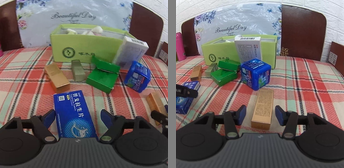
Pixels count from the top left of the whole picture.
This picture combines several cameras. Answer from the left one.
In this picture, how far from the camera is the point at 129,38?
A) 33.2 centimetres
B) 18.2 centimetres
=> B
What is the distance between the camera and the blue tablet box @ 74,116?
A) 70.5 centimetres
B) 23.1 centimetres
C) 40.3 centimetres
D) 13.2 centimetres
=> D
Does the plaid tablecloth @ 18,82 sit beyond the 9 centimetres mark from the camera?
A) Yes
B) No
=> A
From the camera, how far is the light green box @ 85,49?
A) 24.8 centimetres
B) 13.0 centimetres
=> A
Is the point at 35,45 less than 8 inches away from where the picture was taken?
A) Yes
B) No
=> B
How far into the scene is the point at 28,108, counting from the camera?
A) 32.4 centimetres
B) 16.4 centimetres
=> B
